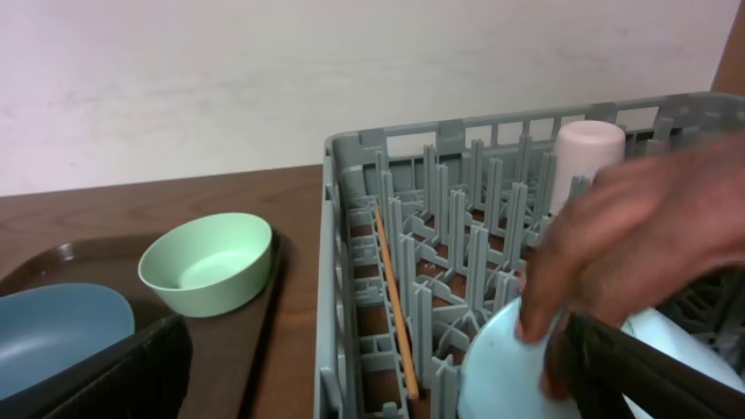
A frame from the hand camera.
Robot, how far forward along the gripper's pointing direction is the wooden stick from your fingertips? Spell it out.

eleven centimetres

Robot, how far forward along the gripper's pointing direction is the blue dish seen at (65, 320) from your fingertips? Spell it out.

nineteen centimetres

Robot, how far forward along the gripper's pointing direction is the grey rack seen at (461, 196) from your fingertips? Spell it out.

twenty-two centimetres

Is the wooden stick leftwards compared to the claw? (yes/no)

no

